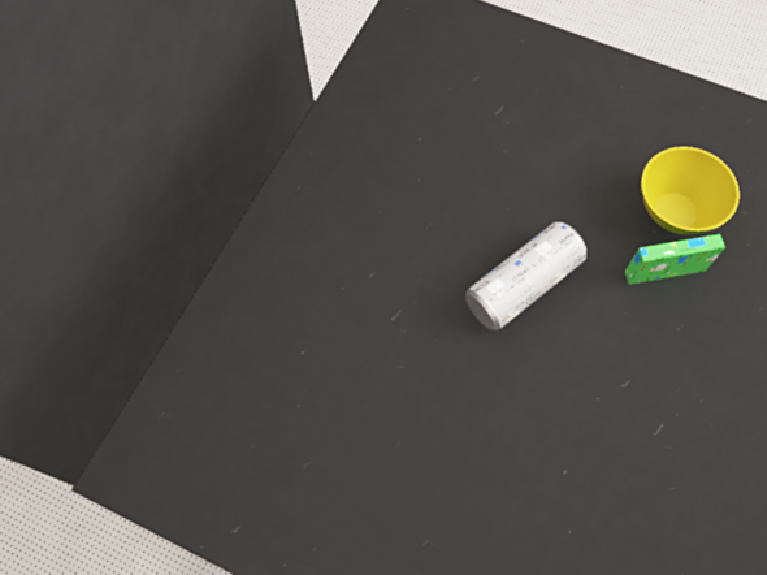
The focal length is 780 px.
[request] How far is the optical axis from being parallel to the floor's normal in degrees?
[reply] 23 deg
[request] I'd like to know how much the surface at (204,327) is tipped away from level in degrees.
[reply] 0 deg
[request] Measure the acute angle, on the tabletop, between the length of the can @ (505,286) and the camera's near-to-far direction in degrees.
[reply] 56 deg
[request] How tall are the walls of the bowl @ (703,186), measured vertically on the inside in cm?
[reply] 5.4 cm
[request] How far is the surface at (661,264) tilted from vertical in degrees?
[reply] 1 deg
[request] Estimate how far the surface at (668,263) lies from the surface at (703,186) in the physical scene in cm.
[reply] 12.5 cm
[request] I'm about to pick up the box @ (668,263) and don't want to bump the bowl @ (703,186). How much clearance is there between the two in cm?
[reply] 1.0 cm
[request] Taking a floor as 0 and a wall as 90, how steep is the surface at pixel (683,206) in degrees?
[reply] 0 deg
